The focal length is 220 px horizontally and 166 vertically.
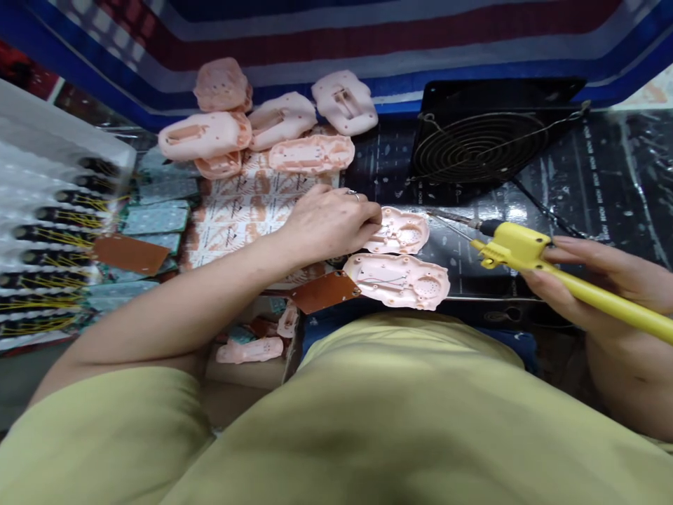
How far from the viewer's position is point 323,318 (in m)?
0.432

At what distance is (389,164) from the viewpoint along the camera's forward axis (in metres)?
0.289

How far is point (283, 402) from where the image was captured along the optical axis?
0.180m

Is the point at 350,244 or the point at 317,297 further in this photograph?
the point at 317,297

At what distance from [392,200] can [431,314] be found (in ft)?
0.811

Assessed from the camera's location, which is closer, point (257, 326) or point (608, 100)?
point (608, 100)

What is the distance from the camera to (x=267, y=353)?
651mm

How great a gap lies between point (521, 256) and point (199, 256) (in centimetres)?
36.6

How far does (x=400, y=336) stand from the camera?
0.884ft

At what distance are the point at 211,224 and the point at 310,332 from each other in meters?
0.310

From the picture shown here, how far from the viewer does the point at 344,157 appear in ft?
0.949

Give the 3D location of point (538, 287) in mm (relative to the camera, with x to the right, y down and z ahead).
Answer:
(147, 33, 145)

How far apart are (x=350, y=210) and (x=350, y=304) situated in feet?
0.933

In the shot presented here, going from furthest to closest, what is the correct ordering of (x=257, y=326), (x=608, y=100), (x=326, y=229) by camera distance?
(x=257, y=326)
(x=608, y=100)
(x=326, y=229)

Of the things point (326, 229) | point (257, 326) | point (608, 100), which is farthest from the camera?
point (257, 326)

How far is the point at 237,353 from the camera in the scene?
0.680m

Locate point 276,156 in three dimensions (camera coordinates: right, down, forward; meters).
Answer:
(-0.079, -0.175, 0.318)

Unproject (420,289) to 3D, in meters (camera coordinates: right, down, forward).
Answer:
(0.097, 0.055, 0.242)

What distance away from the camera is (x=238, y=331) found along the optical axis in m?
0.719

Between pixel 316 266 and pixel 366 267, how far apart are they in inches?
2.53

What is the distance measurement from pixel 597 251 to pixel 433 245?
143mm

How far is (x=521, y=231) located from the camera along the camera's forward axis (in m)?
0.156

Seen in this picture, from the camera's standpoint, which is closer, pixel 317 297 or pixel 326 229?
pixel 326 229
